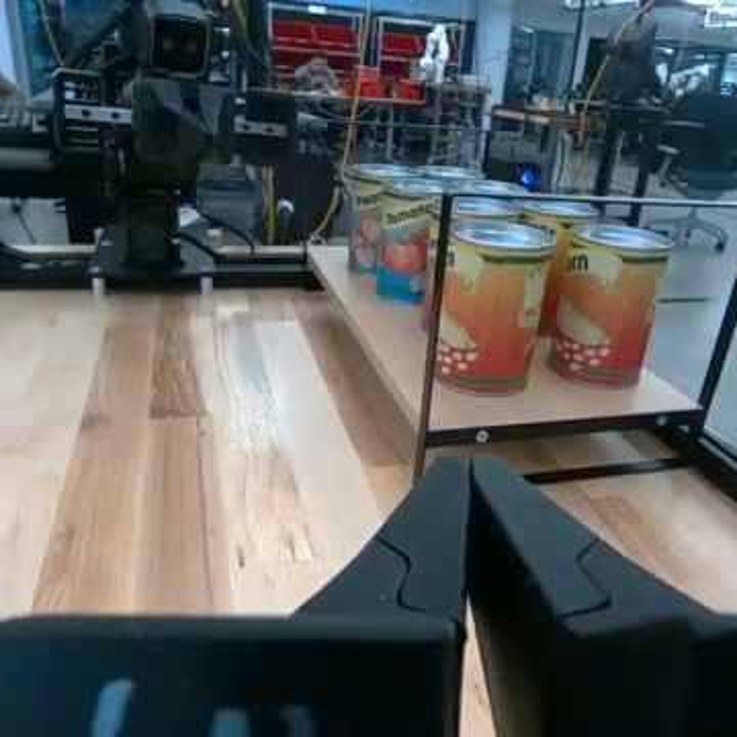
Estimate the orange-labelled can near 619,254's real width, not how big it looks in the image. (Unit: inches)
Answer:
About 2.5 inches
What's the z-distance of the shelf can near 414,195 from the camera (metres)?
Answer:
About 0.566 metres
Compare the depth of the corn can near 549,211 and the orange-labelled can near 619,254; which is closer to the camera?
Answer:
The orange-labelled can
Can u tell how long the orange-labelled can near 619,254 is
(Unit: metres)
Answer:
About 0.107 metres
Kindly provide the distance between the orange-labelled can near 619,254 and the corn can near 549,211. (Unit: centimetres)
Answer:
About 9.3 centimetres
